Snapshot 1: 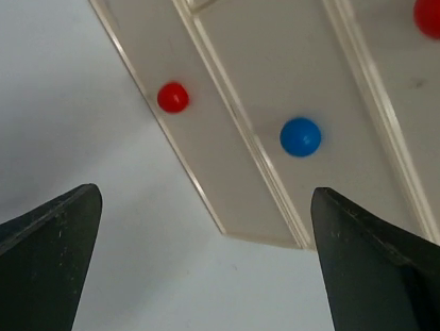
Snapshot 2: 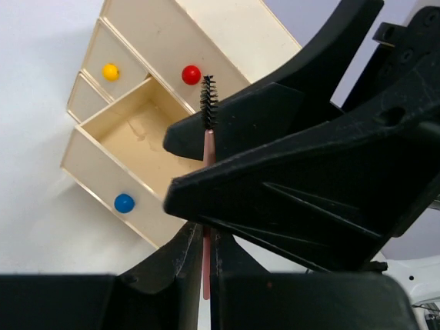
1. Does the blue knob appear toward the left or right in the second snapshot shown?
Left
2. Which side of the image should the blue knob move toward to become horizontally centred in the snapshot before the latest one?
Left
